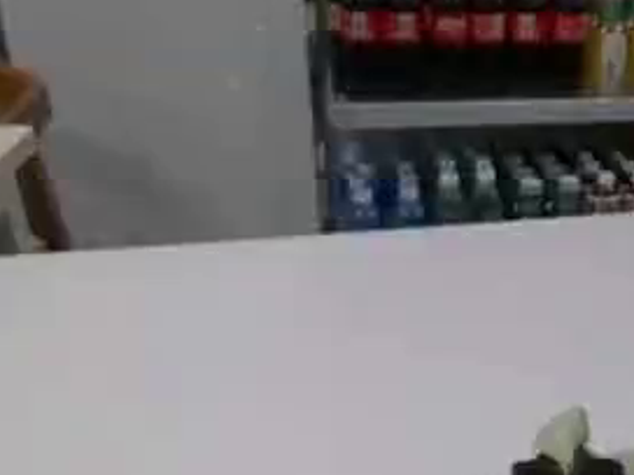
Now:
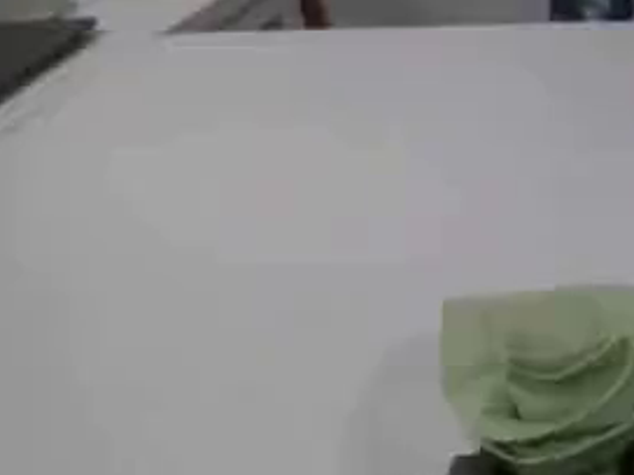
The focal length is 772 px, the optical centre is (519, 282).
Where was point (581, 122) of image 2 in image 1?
[438, 362]
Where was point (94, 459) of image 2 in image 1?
out of view
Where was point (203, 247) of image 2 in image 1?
out of view
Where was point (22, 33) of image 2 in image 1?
out of view
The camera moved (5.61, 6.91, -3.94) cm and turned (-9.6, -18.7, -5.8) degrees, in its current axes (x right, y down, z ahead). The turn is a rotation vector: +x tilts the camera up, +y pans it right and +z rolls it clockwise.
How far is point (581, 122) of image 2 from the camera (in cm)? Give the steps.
In image 1: (438, 362)
Lens distortion: small
Without the rotation = (438, 362) rotated by (9.6, 18.7, 5.8) degrees = (692, 236)
Disparity in y = 236 - 122 = 114 px
Pixels from centre = 236 - 282 = -46 px
Depth = (focal length × move down - pixels from centre × move ahead) / disparity = (772 × 6.91 - (-46) × (-3.94)) / 114 = (5334.52 - 181.24) / 114 = 5153.28 / 114 = 45.2 cm
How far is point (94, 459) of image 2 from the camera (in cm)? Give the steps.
In image 1: out of view, so can't triangulate
Estimated depth ≈ 24.8 cm
